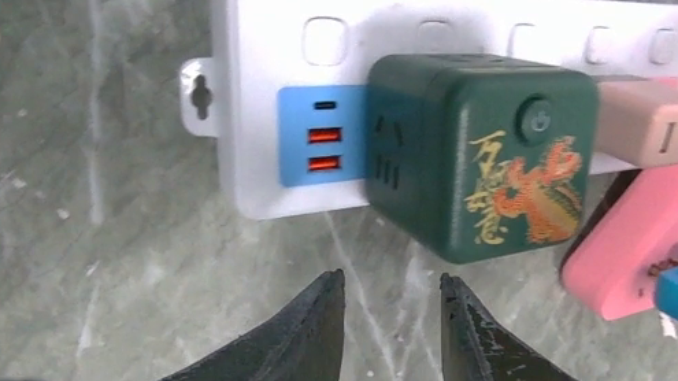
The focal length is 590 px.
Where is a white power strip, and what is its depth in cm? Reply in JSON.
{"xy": [303, 32], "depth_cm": 18.8}
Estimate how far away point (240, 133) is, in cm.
18.9
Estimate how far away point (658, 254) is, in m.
0.28
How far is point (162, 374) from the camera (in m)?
0.22
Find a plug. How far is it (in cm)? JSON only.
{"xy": [480, 121], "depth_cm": 16.2}
